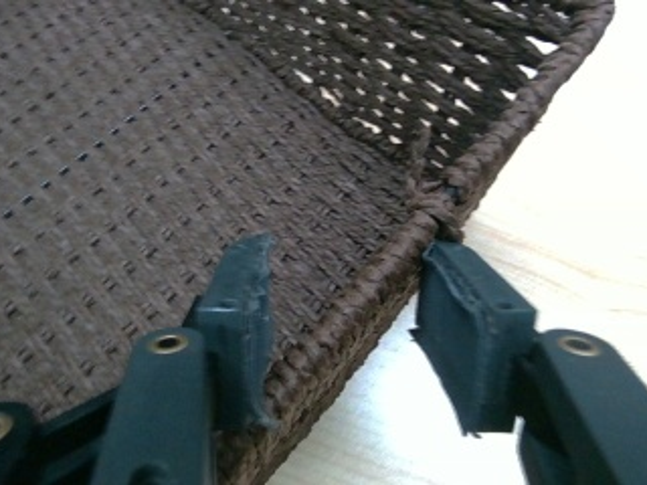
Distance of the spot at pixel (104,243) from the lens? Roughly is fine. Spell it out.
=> Two hundred seven millimetres.
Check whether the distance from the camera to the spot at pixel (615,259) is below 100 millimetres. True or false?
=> False.
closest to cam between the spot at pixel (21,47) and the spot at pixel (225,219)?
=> The spot at pixel (225,219).
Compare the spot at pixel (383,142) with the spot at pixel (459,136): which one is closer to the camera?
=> The spot at pixel (459,136).
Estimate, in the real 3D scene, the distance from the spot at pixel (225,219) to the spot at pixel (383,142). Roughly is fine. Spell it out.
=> Ninety-two millimetres.
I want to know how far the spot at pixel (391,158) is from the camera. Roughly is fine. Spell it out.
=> Two hundred thirty-six millimetres.
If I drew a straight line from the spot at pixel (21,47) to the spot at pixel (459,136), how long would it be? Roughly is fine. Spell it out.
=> Two hundred sixty-five millimetres.
